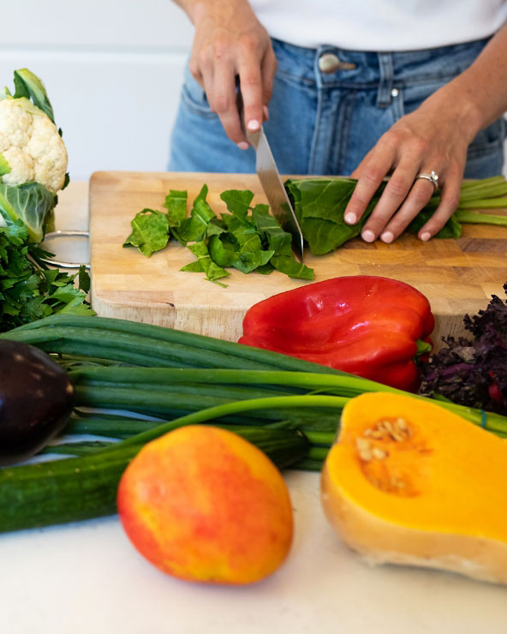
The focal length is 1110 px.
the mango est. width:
83 mm.
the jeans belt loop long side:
49 mm.
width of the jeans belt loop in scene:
13 mm.
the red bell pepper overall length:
129 mm.
